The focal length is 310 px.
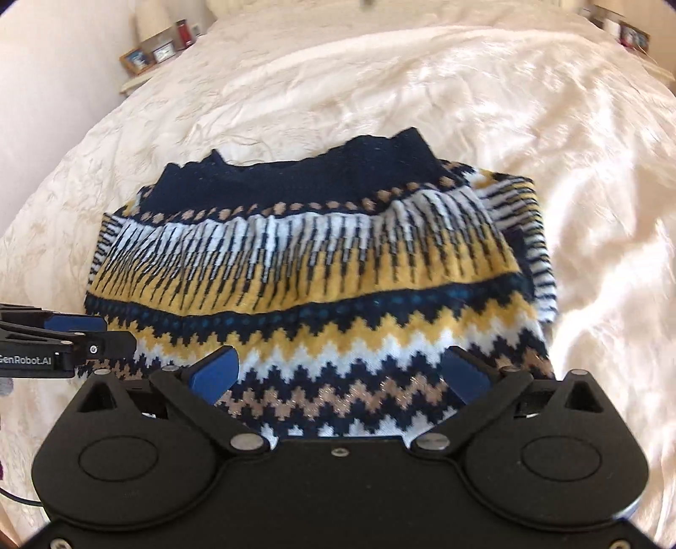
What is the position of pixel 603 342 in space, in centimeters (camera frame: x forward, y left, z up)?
(17.1, -19.4, -4.8)

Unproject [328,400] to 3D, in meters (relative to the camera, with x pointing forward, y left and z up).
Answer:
(0.174, 0.008, -0.071)

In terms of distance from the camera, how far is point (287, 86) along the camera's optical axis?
1.420 ft

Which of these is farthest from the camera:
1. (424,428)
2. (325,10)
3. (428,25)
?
(325,10)

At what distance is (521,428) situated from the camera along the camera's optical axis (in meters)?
0.054

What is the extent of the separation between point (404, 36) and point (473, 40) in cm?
15.5

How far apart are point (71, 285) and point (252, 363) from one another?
0.951 feet

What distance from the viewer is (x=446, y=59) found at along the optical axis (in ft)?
1.353

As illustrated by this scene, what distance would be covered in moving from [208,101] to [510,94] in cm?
51.6

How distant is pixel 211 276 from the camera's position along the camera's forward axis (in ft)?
0.789

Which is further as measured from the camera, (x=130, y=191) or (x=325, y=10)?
(x=325, y=10)

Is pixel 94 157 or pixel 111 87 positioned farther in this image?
pixel 111 87

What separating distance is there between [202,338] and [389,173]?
208 mm

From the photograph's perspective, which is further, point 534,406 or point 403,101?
point 403,101

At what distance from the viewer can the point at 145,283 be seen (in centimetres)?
24.5

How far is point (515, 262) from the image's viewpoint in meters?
0.193

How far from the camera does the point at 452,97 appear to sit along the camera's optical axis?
33.6 cm

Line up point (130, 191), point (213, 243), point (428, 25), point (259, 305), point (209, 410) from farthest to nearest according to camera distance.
point (428, 25) > point (130, 191) > point (213, 243) > point (259, 305) > point (209, 410)

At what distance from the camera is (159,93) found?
0.574 m

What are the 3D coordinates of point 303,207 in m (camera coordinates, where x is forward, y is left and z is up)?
(0.261, 0.032, 0.060)

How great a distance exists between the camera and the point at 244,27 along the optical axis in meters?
0.813

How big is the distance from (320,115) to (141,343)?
324 millimetres

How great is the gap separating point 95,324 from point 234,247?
0.136 meters
